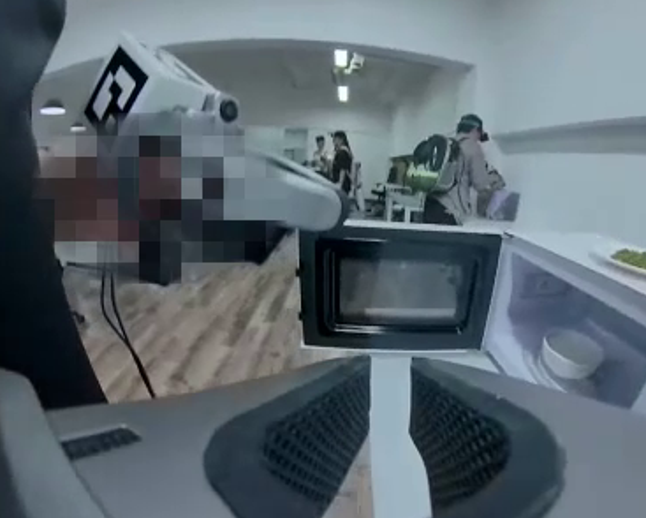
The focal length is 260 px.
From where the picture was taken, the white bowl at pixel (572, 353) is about 33.3 cm away.
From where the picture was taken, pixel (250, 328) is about 201.2 cm away.
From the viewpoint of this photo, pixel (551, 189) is 133.4 cm away.
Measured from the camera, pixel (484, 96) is 183.5 cm away.
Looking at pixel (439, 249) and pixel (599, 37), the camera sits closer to pixel (439, 249).
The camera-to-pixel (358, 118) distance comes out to 401.0 cm.
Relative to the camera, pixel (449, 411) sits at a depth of 7.7 cm.
